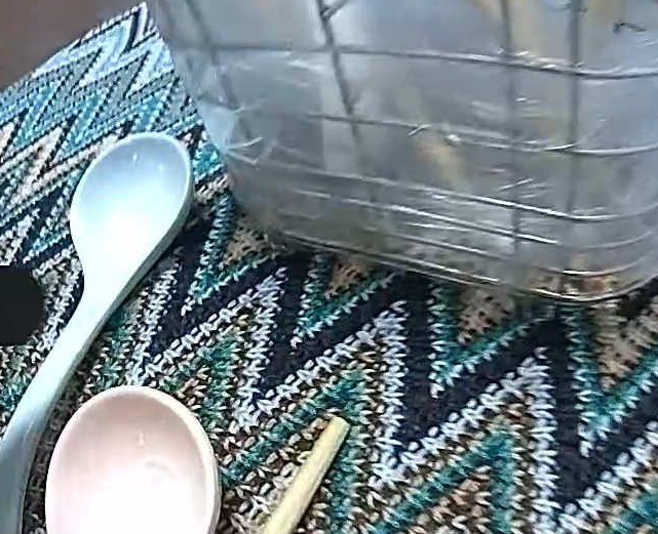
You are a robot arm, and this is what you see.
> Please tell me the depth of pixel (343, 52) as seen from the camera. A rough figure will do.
Approximately 5 inches.
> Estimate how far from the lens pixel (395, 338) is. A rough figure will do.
Approximately 7 inches.
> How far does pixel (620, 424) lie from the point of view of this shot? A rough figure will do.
Approximately 6 inches.
